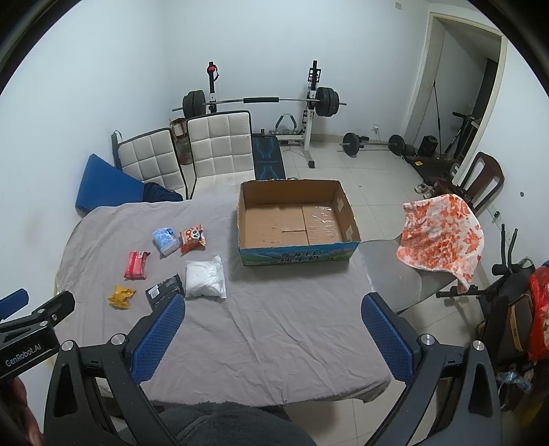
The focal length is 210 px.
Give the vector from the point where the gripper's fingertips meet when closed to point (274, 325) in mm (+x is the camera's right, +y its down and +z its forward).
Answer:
(-1, 215, 397)

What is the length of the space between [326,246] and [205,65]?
2.070 m

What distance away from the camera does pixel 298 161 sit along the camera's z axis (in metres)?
2.176

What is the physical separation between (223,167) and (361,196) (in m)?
1.257

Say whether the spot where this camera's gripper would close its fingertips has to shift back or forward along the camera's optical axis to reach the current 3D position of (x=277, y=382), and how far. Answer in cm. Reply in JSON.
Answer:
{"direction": "forward", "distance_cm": 29.8}

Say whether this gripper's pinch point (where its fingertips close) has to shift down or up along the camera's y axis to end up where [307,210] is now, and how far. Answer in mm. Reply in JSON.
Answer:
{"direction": "up", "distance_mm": 113}

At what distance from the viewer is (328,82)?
1814mm

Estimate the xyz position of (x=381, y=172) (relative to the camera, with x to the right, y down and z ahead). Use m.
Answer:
(1.218, -0.656, 2.137)

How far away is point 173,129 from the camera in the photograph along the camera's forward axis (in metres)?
1.883

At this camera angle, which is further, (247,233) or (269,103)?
(269,103)

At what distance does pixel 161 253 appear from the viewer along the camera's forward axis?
2.137 ft

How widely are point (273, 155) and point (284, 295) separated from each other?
1.627 meters

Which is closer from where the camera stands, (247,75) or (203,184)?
(203,184)

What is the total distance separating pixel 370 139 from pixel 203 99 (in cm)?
209.3

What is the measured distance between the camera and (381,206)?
5.850 feet

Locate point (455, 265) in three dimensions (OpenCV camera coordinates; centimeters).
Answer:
(82.2, 16.0, 69.4)

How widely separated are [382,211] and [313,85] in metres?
1.365

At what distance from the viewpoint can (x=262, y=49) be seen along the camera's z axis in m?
1.480

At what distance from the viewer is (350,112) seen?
211.8 centimetres

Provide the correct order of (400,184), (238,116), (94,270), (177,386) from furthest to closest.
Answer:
1. (400,184)
2. (238,116)
3. (94,270)
4. (177,386)

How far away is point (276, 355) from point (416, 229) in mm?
933

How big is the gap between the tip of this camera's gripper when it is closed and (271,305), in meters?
0.466

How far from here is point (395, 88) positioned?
181.8 centimetres

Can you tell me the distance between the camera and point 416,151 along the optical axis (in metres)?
2.435

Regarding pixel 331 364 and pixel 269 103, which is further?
pixel 269 103

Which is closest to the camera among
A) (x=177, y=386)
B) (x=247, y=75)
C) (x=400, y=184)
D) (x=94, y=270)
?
(x=177, y=386)

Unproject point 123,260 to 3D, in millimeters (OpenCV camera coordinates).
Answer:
(-540, 107, 614)
